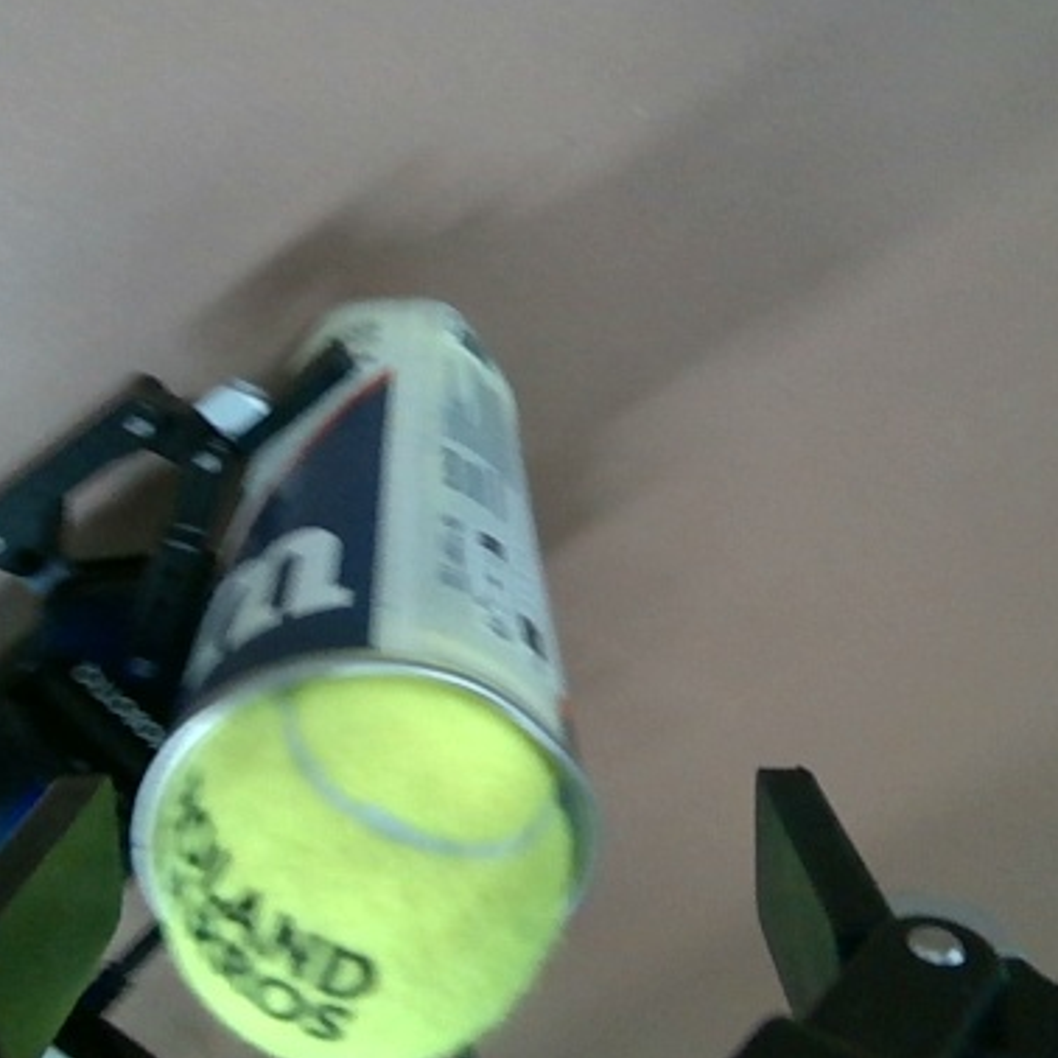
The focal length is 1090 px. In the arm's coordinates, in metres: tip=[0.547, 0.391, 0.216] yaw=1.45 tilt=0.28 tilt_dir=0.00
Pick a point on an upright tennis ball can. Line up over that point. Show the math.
Upright tennis ball can: pixel (404, 516)
Where the gripper would land: (439, 771)
Gap right in the image ≈ -0.006 m
Gap up in the image ≈ 0.019 m
Image right, in the arm's axes = (cos(yaw), sin(yaw)) = (cos(1.45), sin(1.45)) = (0.121, 0.993)
Image up, in the arm's axes = (-sin(yaw), cos(yaw)) = (-0.993, 0.121)
Move = gap right * image right + gap up * image up = -0.006 * (0.121, 0.993) + 0.019 * (-0.993, 0.121) = (-0.020, -0.004) m
New position = tip + move = (0.547, 0.391) + (-0.020, -0.004) = (0.527, 0.387) m
Length of the move = sqrt((-0.020)^2 + (-0.004)^2) = 0.02040 m
Lined up before the move (within 0.02 m)? 0.02040 >= 0.02, so no
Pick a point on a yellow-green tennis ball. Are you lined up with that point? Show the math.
Yellow-green tennis ball: pixel (356, 852)
Where the gripper would land: (439, 771)
Gap right in the image ≈ -0.013 m
Gap up in the image ≈ -0.012 m
Image right, in the arm's axes = (cos(yaw), sin(yaw)) = (cos(1.45), sin(1.45)) = (0.121, 0.993)
Image up, in the arm's axes = (-sin(yaw), cos(yaw)) = (-0.993, 0.121)
Move = gap right * image right + gap up * image up = -0.013 * (0.121, 0.993) + (-0.012) * (-0.993, 0.121) = (0.010, -0.014) m
New position = tip + move = (0.547, 0.391) + (0.010, -0.014) = (0.557, 0.377) m
Length of the move = sqrt(0.010^2 + (-0.014)^2) = 0.017 m
Lined up (within 0.02 m)? 0.017 < 0.02, so yes
